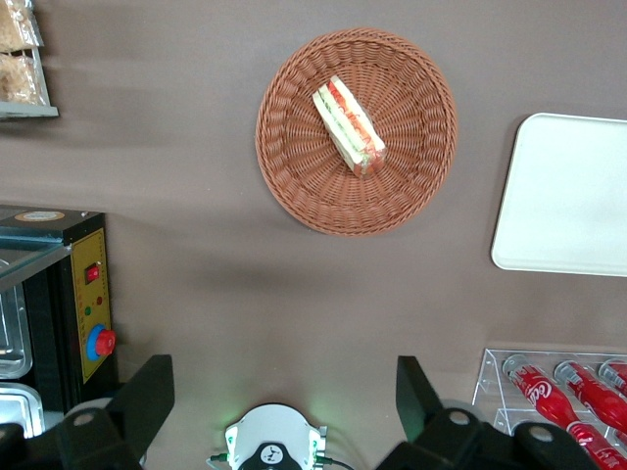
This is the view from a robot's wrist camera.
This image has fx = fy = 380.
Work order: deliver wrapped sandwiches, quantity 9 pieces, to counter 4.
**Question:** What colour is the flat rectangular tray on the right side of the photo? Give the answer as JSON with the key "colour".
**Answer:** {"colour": "white"}

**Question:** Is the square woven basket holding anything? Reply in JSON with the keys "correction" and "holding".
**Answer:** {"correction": "the woven basket is round, not square", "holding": "a sandwich"}

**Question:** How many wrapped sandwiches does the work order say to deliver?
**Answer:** The work order says to deliver 9 pieces.

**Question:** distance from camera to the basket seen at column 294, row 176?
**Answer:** 60.4cm

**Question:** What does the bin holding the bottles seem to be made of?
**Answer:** It seems to be made of clear plastic.

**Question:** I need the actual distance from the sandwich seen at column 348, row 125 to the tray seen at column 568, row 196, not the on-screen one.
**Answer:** 42.2cm

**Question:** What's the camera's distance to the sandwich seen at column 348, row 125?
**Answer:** 50.5cm

